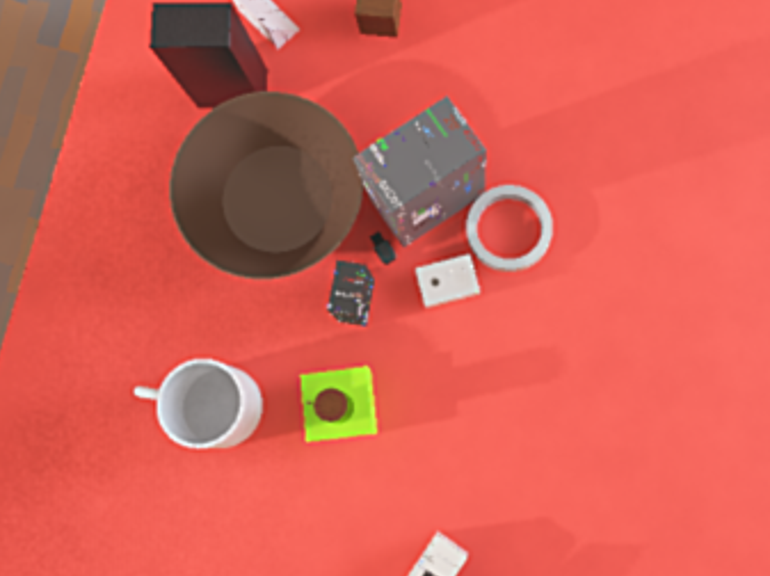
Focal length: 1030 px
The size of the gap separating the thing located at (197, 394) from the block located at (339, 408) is 5.3 cm.
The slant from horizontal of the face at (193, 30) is 0°.
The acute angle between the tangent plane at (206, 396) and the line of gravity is 90°.
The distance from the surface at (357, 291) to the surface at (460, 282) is 13.5 cm.
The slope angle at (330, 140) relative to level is 58°.
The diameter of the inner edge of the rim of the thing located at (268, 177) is 21.0 cm.
